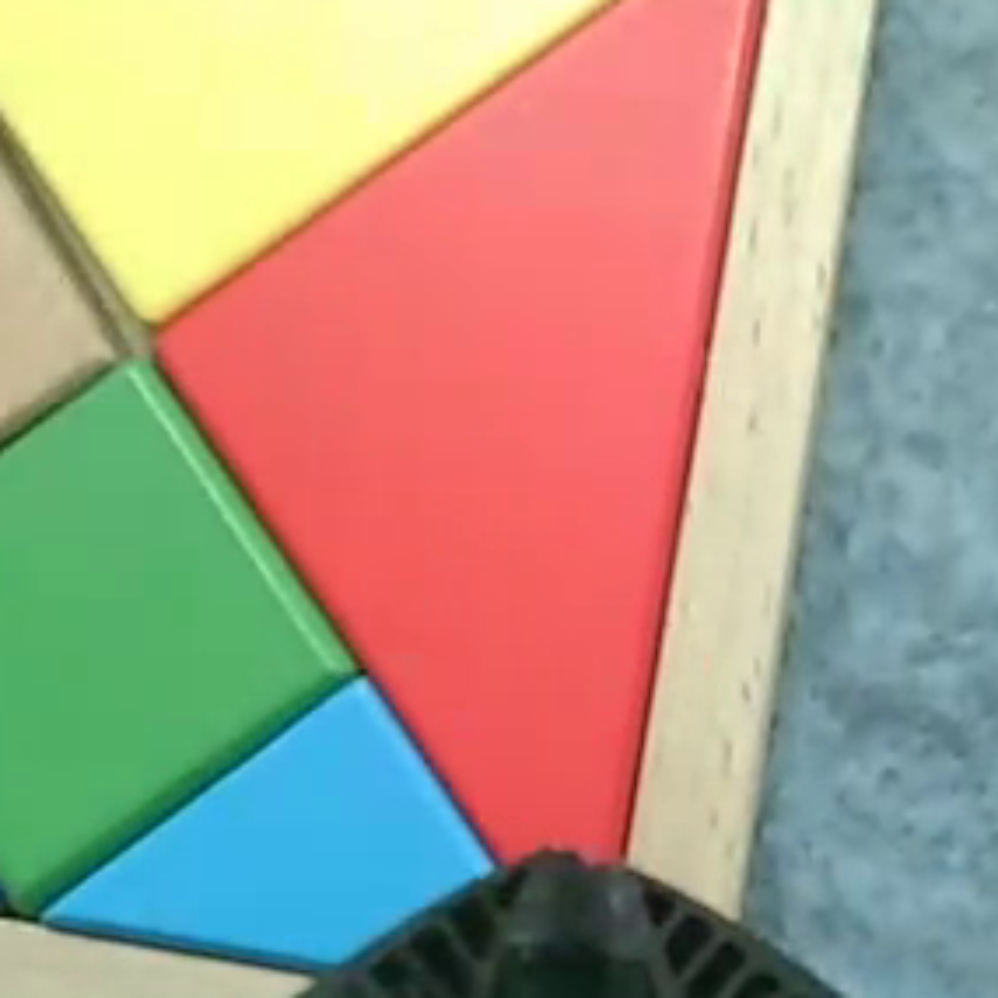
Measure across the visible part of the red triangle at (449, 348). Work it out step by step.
Real span ~ 4.4 cm
Edges: (197, 307), (698, 390)
Apparent span = sqrt((698 - 197)**2 + (390 - 307)**2) = 508 px
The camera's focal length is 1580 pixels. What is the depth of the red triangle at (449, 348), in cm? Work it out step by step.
Distance from the camera = focal length * real span / apparent span = 1580 * 4.4 / 508 = 13.7 cm
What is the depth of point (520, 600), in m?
0.131
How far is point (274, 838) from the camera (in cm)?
13.0
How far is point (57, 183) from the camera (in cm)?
14.0
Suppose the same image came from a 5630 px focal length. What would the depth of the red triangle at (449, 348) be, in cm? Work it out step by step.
Distance from the camera = focal length * real span / apparent span = 5630 * 4.4 / 508 = 48.8 cm
